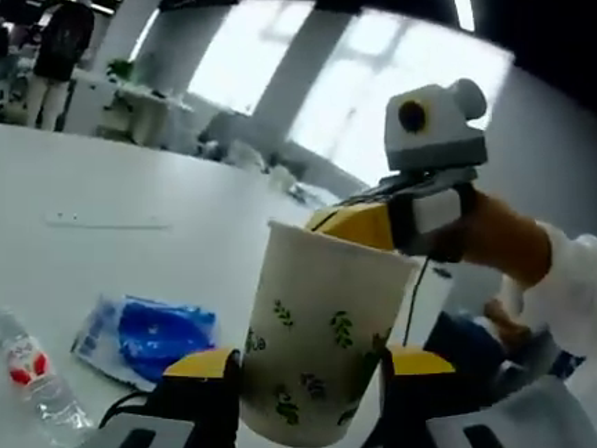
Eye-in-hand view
From where the picture was taken, pixel x=245, y=28 is about 3.52 meters away.
Ranking pixel x=329, y=65 and pixel x=192, y=374 by depth, the farther comes out as pixel x=329, y=65.
The camera depth at pixel x=114, y=25 is 3.51 meters.
The distance from the camera to pixel x=398, y=75 is 2.45 meters.
